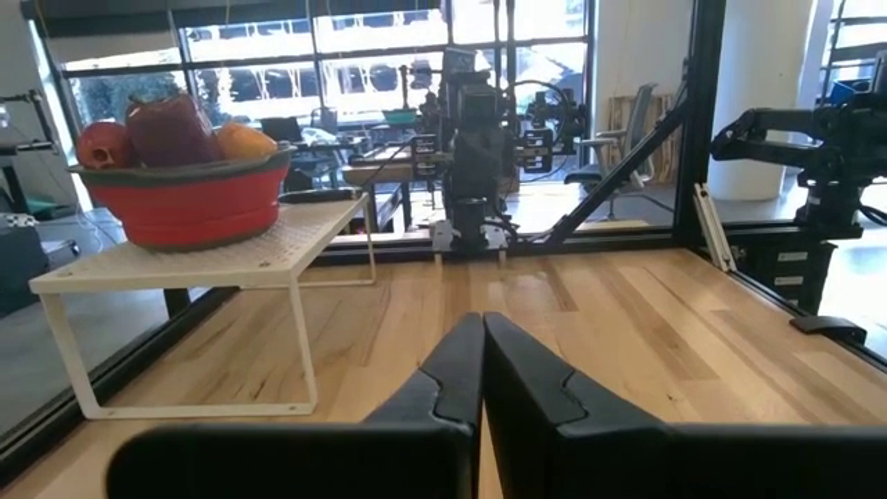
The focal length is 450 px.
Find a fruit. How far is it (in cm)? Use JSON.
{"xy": [106, 151], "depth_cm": 37.4}
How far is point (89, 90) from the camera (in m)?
3.968
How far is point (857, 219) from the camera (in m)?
0.739
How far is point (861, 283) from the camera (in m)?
2.394
